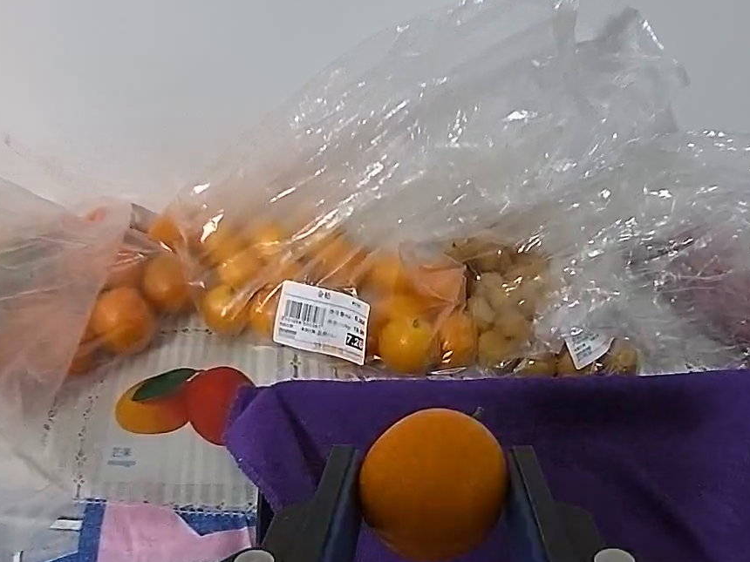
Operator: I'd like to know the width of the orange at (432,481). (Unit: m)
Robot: about 0.031 meters
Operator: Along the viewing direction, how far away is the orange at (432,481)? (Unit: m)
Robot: about 0.100 meters
